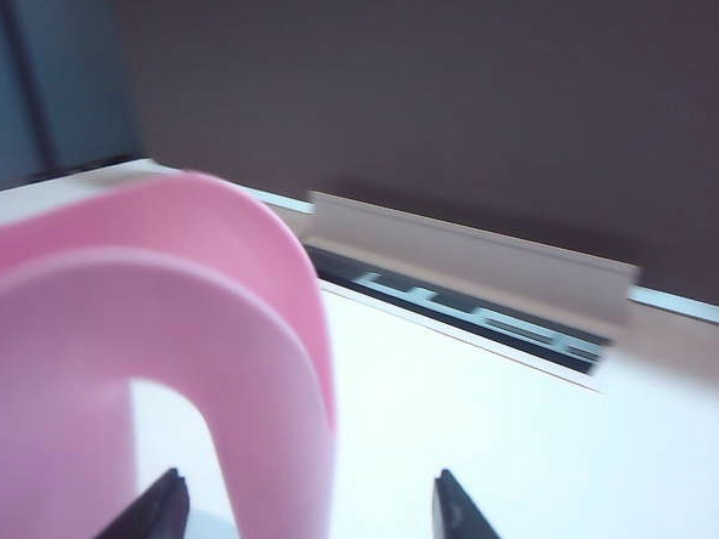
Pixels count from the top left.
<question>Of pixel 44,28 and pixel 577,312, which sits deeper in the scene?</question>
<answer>Pixel 44,28.</answer>
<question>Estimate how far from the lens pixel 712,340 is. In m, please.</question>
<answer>Around 0.471 m.</answer>
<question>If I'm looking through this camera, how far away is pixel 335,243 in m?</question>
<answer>Around 0.677 m.</answer>
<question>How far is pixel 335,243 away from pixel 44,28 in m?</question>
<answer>Around 0.676 m.</answer>
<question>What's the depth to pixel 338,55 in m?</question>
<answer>Around 0.609 m.</answer>
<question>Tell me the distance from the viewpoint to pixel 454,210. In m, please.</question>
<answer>Around 0.597 m.</answer>
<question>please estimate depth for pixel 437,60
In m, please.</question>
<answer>Around 0.539 m.</answer>
